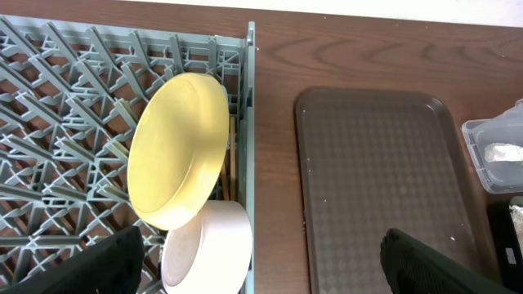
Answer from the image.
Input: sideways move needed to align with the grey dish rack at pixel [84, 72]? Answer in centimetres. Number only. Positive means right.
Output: -23
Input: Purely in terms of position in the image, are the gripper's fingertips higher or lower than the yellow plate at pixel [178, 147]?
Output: lower
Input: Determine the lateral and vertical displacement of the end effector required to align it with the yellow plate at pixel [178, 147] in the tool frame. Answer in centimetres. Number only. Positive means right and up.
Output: -9, -5
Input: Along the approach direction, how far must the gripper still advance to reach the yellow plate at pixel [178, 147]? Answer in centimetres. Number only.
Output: 17
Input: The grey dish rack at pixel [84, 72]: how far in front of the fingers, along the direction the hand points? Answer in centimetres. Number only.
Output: 28
